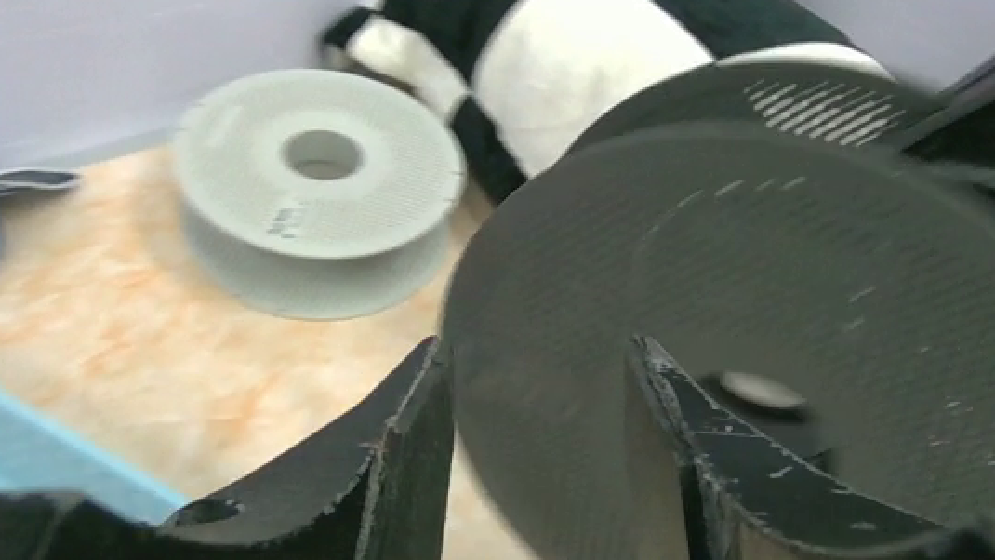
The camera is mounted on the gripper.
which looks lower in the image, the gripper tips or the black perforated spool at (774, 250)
The gripper tips.

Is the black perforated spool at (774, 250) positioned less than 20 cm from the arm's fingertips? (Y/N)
Y.

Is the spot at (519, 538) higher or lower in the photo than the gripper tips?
Lower.

